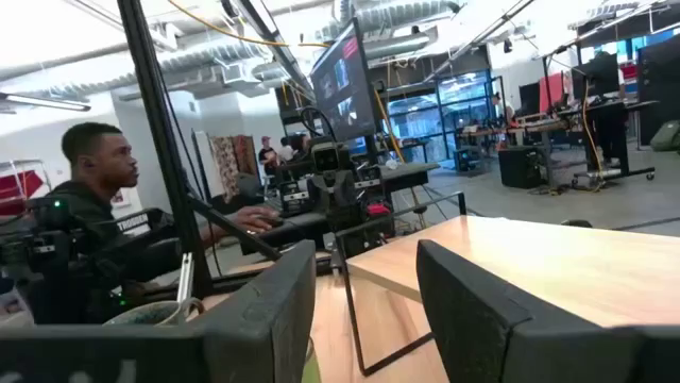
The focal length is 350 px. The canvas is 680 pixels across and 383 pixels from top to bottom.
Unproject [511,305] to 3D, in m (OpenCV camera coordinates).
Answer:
(0.033, 0.021, 0.065)

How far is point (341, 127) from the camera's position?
51.60 inches

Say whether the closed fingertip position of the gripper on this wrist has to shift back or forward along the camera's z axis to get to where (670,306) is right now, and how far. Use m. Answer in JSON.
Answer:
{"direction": "forward", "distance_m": 0.100}

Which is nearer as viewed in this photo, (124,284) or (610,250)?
(610,250)

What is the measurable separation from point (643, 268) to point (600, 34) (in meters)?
5.778

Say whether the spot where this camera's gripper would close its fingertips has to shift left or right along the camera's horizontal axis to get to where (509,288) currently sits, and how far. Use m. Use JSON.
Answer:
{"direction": "right", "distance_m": 0.026}

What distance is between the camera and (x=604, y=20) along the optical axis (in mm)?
4508

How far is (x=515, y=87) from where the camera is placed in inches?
202.06

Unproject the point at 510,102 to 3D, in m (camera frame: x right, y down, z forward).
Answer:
(2.572, -1.359, 5.099)

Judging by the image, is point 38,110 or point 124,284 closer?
point 124,284

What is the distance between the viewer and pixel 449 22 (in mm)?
4934

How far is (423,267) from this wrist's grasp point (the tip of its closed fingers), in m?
0.017

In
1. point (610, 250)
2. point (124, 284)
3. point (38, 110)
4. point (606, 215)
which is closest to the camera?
point (610, 250)

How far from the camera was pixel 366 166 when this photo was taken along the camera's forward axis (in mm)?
665

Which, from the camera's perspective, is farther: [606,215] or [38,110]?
[38,110]

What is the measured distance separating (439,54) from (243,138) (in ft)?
10.735

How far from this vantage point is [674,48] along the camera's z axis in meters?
3.542

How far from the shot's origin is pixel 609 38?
176.83 inches

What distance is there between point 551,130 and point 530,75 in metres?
1.634

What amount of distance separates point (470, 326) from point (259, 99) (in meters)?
5.431

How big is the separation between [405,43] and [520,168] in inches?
94.02

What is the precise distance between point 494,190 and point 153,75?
4651mm

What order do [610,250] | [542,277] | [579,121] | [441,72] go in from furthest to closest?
[441,72] > [579,121] > [610,250] > [542,277]

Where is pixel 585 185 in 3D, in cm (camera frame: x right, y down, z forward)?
(287.8, -9.9, 395.9)

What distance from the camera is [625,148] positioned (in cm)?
375.8

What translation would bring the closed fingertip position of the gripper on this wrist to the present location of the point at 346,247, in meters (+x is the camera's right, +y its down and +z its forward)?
(0.010, 0.100, 0.661)

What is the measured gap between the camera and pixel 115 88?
4491 mm
